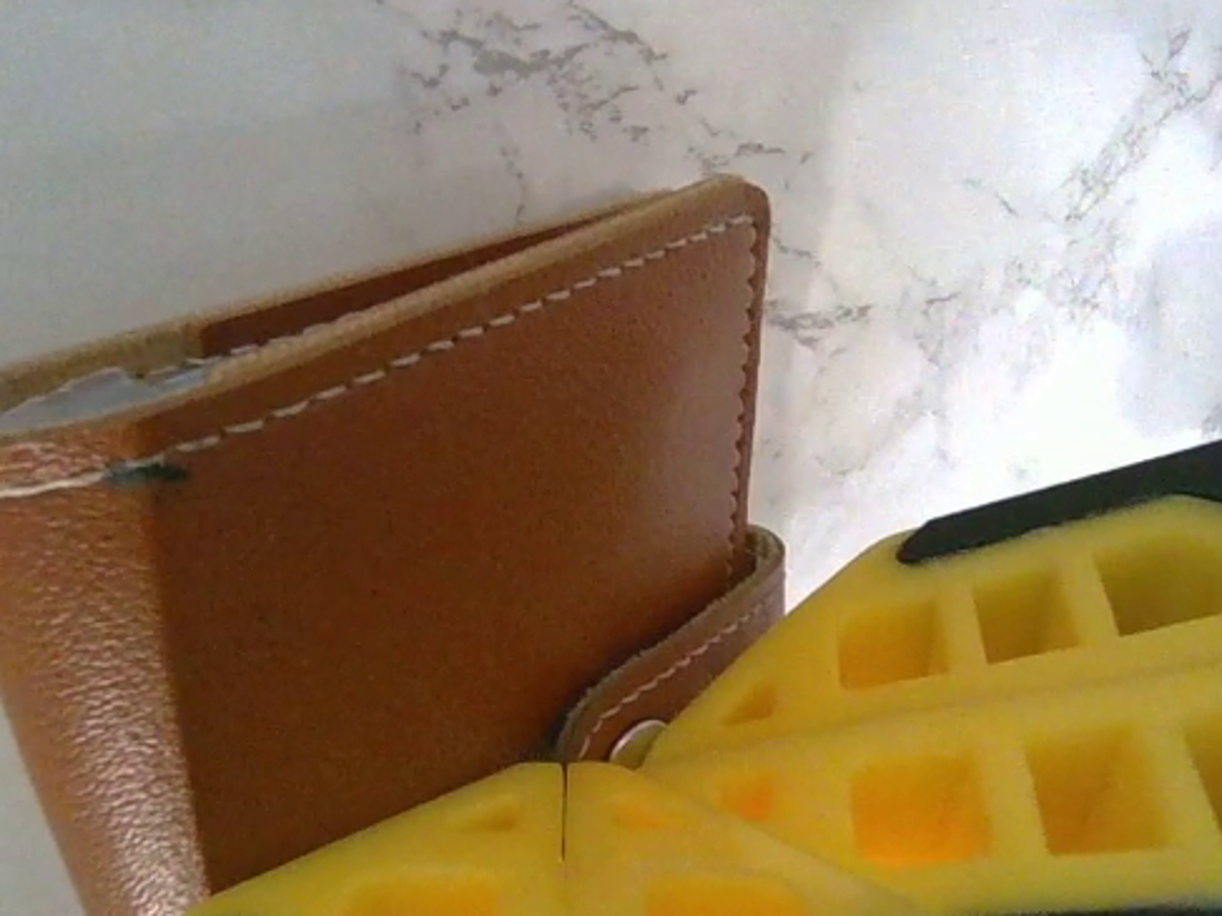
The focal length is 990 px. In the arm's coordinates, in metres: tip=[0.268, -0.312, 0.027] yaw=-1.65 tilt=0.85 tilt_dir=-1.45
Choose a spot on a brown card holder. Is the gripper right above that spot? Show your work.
Brown card holder: pixel (432, 545)
Where the gripper would land: (563, 821)
Error right in the image: about -0.015 m
Error up in the image: about 0.033 m
Image right, in the arm's axes = (cos(yaw), sin(yaw)) = (cos(-1.65), sin(-1.65)) = (-0.079, -0.997)
Image up, in the arm's axes = (-sin(yaw), cos(yaw)) = (0.997, -0.079)
Move = error right * image right + error up * image up = -0.015 * (-0.079, -0.997) + 0.033 * (0.997, -0.079) = (0.034, 0.012) m
New position = tip + move = (0.268, -0.312) + (0.034, 0.012) = (0.302, -0.300) m
Length of the move = sqrt(0.034^2 + 0.012^2) = 0.036 m
Lined up (within 0.02 m)? 0.036 >= 0.02, so no
